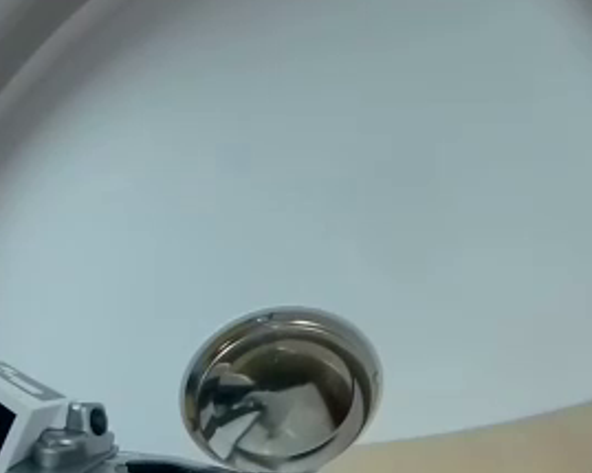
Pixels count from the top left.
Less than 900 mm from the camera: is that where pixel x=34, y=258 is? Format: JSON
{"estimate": false}
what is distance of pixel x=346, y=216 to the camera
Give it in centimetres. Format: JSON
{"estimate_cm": 81.5}
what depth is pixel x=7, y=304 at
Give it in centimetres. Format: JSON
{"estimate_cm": 120.8}
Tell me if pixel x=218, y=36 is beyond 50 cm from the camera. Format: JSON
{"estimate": true}
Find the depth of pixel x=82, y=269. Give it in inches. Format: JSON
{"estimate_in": 41.5}
